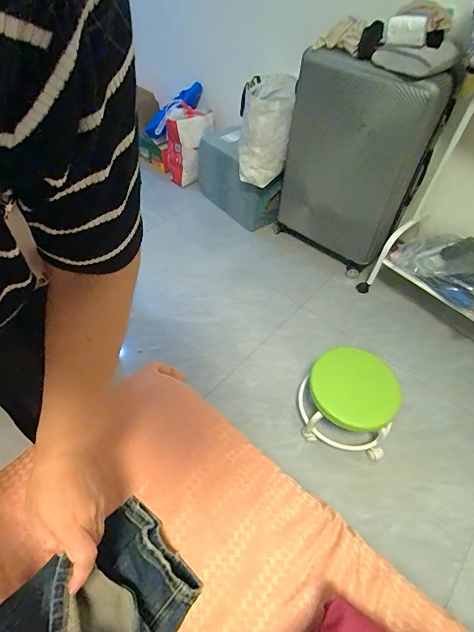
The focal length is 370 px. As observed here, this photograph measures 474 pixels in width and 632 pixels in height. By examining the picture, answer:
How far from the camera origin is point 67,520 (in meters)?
0.354

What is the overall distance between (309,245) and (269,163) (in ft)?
1.464

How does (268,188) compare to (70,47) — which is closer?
(70,47)

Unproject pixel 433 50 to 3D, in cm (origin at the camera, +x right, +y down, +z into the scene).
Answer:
(58.6, -79.2, 110.8)

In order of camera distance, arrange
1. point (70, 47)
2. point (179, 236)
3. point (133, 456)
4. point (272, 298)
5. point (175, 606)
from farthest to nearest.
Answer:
point (179, 236) > point (272, 298) > point (133, 456) > point (175, 606) > point (70, 47)

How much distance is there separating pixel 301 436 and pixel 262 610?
0.748 m

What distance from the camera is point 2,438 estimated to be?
1.102m

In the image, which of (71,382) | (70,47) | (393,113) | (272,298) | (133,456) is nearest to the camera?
(70,47)

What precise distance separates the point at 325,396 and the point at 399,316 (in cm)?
58.9

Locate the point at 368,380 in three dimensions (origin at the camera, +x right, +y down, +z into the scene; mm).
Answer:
(357, 175, 1004)

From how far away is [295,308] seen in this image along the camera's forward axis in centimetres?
155.9

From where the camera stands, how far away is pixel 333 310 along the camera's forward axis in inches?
60.40

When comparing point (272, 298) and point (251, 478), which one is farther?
point (272, 298)

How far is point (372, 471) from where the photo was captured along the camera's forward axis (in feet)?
3.653

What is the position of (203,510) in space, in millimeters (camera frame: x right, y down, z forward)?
(-48, 279, 532)

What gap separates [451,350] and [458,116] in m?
0.801

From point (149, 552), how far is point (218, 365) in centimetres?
91.6

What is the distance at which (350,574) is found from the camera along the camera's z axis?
49.8 centimetres

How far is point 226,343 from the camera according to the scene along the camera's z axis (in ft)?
4.660

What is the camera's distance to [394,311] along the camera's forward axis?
4.774 feet

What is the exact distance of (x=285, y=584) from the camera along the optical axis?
1.577 feet

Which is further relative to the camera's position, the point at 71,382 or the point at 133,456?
the point at 133,456

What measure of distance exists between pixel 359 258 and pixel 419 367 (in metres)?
0.535
